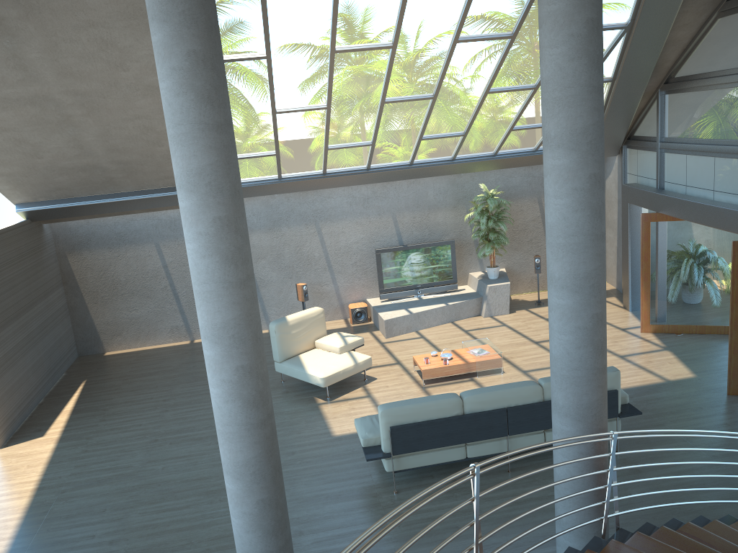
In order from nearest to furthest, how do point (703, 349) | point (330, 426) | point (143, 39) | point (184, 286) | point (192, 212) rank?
point (192, 212)
point (143, 39)
point (330, 426)
point (703, 349)
point (184, 286)

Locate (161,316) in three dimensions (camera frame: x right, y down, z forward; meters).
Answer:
(-3.97, 0.77, 12.26)

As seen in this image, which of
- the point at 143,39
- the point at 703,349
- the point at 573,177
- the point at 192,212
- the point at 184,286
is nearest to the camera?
the point at 192,212

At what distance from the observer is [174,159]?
145 inches

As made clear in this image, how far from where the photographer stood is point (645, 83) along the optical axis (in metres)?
9.58

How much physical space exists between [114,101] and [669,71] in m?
7.90

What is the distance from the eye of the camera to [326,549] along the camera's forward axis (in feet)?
19.2

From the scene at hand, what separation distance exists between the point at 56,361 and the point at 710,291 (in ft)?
35.5

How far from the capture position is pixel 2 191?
9.82 meters

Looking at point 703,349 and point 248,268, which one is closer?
point 248,268

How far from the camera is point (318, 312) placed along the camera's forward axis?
10.0 meters

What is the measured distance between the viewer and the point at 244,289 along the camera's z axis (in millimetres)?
3861

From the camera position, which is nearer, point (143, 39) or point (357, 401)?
point (143, 39)

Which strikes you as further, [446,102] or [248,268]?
[446,102]

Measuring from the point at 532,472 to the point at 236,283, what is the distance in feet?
6.62

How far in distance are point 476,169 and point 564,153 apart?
306 inches

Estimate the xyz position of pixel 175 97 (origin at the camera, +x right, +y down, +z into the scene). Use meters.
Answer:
(-1.07, -0.99, 3.55)

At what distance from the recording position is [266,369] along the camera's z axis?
4085 millimetres

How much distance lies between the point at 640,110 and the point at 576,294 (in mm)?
7834

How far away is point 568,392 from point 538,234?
916 centimetres

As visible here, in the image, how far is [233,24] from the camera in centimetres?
694

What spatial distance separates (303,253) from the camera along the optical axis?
12.4 meters

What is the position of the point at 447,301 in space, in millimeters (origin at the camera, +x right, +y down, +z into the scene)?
(1482, 471, 12112)
